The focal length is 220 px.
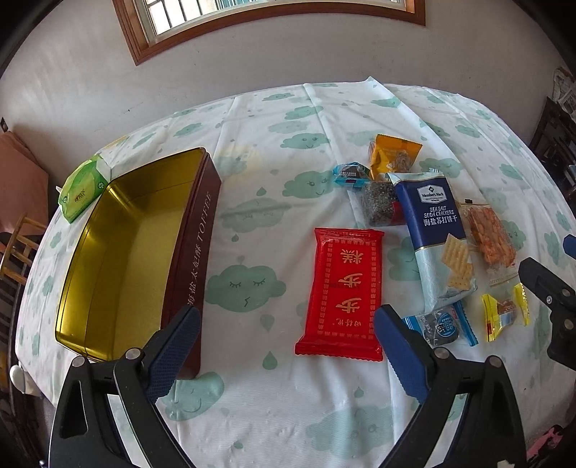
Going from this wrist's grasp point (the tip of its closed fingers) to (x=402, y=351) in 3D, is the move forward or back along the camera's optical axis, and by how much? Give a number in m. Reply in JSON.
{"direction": "back", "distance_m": 0.058}

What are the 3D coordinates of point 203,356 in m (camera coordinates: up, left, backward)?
(-0.091, 0.068, -0.155)

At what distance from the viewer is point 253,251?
202mm

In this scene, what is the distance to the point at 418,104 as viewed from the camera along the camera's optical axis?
0.338 meters

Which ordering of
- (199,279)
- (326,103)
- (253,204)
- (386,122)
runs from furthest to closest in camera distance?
(326,103) → (386,122) → (253,204) → (199,279)

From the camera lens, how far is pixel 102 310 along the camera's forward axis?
7.33 inches

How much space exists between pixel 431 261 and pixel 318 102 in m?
0.355

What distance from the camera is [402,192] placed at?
0.164 metres

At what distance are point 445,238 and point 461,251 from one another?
0.066 feet

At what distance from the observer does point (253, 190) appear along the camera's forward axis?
0.245 m

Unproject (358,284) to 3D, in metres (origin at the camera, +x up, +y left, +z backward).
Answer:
(-0.030, -0.053, -0.159)

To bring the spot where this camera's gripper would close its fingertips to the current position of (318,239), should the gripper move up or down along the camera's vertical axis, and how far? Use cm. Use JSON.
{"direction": "up", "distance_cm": 3.9}

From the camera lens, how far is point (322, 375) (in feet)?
0.451

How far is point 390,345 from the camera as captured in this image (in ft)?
0.274

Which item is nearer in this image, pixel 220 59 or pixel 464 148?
pixel 464 148

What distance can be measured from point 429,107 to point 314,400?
536 millimetres

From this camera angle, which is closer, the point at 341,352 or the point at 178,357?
the point at 178,357

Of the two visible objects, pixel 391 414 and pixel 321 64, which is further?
pixel 321 64

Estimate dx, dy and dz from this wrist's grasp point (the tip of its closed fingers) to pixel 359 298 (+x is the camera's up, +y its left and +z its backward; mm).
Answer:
(-5, -53, -22)

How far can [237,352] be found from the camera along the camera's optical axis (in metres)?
0.155

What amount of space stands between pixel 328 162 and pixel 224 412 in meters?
0.277

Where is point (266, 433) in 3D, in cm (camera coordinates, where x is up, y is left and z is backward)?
(-13.7, 1.4, -11.7)

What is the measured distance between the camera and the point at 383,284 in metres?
0.166

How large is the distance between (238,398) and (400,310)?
0.142 m

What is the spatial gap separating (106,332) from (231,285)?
0.544ft

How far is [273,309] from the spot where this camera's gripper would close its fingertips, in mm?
44

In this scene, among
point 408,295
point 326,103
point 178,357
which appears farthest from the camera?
point 326,103
